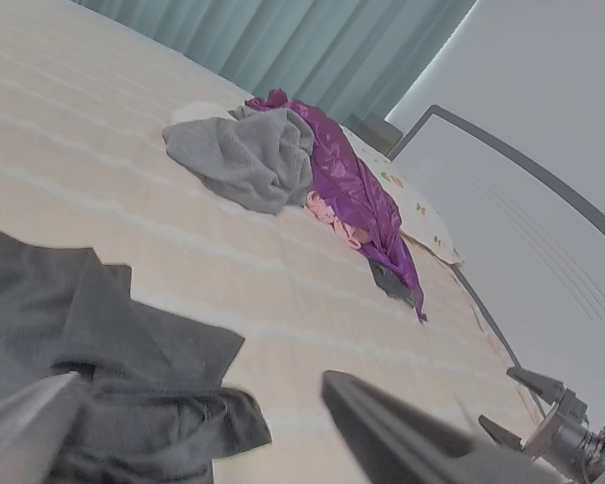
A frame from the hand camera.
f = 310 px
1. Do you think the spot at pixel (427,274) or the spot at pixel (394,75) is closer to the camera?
spot at pixel (427,274)
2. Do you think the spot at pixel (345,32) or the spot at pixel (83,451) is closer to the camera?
spot at pixel (83,451)
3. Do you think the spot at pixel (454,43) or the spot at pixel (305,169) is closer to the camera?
spot at pixel (305,169)
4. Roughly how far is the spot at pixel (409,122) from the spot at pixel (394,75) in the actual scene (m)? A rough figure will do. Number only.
0.3
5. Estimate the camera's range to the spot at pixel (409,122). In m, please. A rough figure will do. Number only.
1.6
